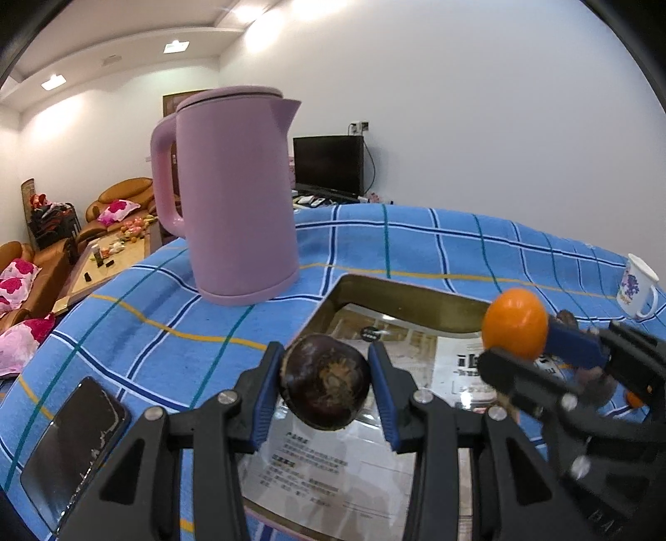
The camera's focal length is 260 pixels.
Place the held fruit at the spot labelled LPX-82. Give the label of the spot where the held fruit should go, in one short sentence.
The held fruit should go at the spot labelled LPX-82.

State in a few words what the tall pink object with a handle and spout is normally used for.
Boiling and pouring water

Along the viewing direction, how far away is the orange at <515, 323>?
8.3 cm

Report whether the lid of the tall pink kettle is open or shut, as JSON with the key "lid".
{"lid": "shut"}

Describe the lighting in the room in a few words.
Bright indoor ceiling lighting

